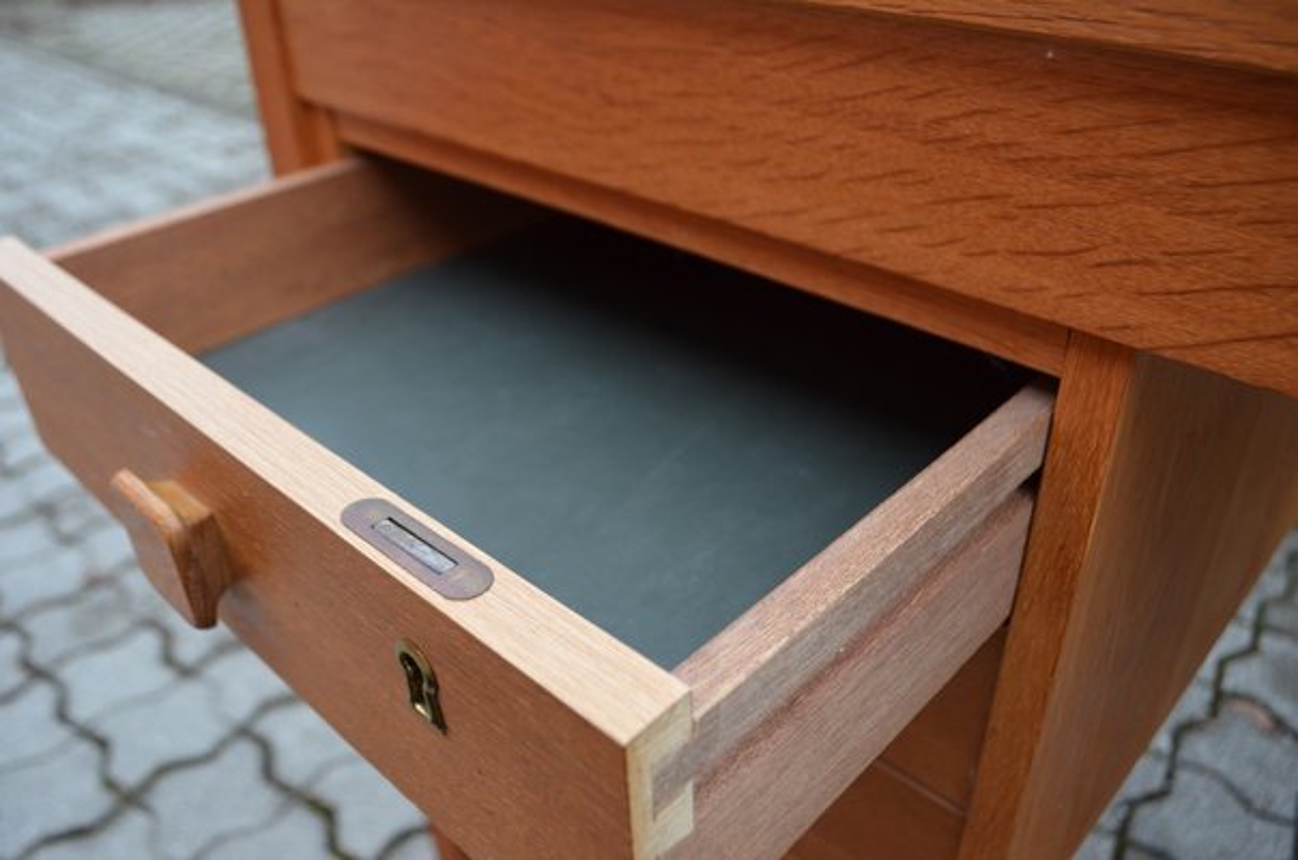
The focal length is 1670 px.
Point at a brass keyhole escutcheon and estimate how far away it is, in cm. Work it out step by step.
Location: (422, 684)
Opposite edges: (402, 639), (443, 734)
Size in pixels = √((443 − 402)² + (734 − 639)²) = 103 px
Real size ≈ 2.6 cm
Depth = focal length × real size / size in pixels = 1670 × 2.6 / 103 = 42.2 cm
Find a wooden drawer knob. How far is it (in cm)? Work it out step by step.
Location: (175, 545)
Opposite edges: (125, 469), (215, 622)
Size in pixels = √((215 − 125)² + (622 − 469)²) = 178 px
Real size ≈ 5.2 cm
Depth = focal length × real size / size in pixels = 1670 × 5.2 / 178 = 48.8 cm
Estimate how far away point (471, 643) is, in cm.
40.0
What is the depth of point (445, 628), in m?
0.406
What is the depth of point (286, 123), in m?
0.707
